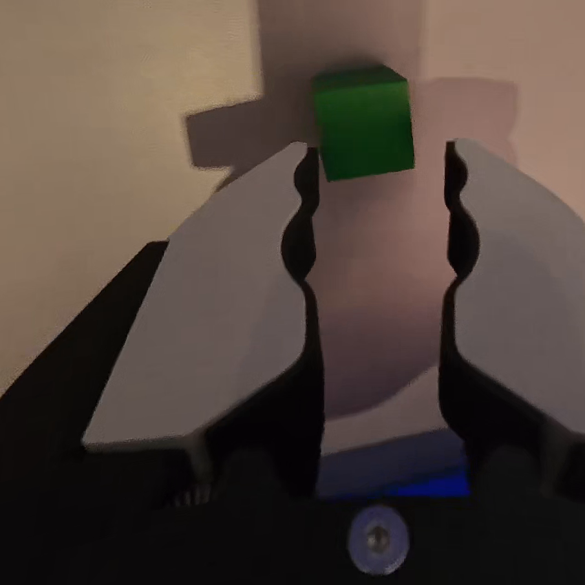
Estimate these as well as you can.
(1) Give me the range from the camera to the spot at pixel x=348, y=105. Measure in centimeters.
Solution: Looks like 12.5 cm.
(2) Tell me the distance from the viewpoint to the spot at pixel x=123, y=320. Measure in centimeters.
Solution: Estimated at 8.7 cm.
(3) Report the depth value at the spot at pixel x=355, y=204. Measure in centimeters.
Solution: I'd estimate 16.8 cm.
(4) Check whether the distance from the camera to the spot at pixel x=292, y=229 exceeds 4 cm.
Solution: Yes
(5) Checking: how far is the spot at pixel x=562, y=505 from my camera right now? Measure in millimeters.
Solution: Roughly 55 mm from the viewpoint.
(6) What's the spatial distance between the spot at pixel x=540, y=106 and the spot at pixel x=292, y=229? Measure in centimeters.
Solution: About 10.8 cm apart.
